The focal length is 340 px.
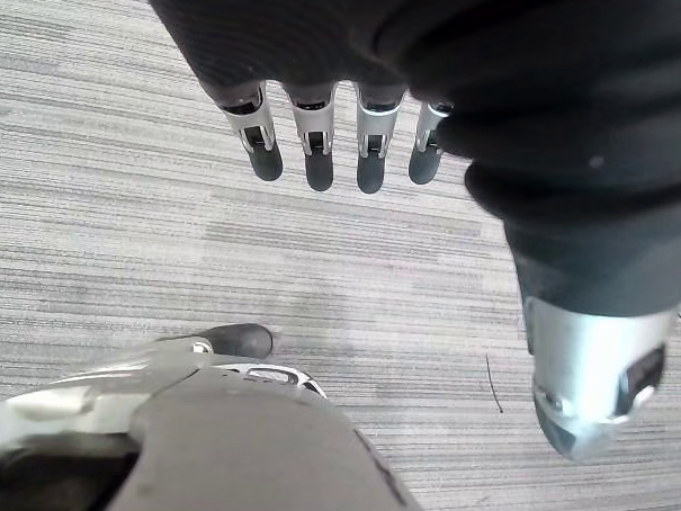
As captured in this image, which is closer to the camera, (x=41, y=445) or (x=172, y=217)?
(x=41, y=445)

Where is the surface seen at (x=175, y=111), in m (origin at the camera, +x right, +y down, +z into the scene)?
(-0.289, -0.251, 0.627)

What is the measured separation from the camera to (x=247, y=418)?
0.119m

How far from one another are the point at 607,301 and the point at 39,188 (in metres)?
0.735

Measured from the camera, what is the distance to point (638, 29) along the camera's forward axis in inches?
1.60

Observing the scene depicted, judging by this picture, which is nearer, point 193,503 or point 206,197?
point 193,503

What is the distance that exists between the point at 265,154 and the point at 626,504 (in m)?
0.965

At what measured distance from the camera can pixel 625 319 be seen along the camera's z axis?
7.0 cm

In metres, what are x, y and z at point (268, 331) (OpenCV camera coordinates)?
(-0.119, 0.127, 0.575)

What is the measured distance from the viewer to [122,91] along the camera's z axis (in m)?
0.619

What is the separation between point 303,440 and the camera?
0.366 ft

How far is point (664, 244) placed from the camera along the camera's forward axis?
0.058 metres

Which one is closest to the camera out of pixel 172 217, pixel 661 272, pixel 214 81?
pixel 661 272

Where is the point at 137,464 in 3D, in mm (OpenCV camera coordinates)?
(-57, 59, 99)

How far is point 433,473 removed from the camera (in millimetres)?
600

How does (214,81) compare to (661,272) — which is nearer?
(661,272)

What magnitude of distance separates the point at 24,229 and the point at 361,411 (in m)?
0.613

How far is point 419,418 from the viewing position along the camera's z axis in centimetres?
61.1

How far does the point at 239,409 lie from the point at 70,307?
56.3 centimetres

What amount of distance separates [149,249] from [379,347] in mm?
424

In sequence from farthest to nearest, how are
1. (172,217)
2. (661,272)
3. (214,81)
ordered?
(172,217) → (214,81) → (661,272)

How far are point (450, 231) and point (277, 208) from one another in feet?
1.125

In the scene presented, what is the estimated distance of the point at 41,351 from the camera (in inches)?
20.78
